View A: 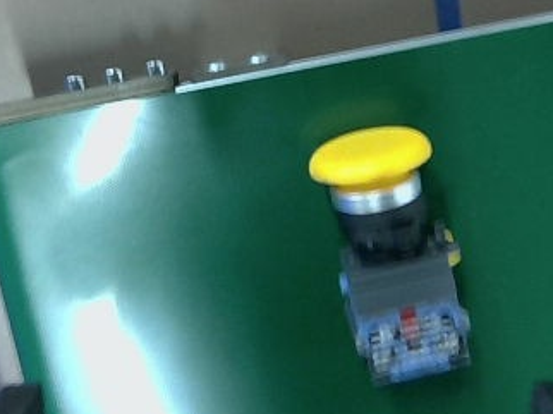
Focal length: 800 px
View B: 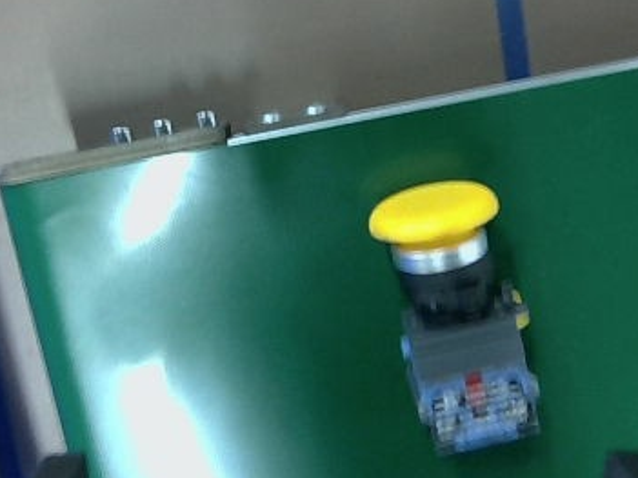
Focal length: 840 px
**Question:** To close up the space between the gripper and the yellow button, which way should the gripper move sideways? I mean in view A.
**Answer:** right

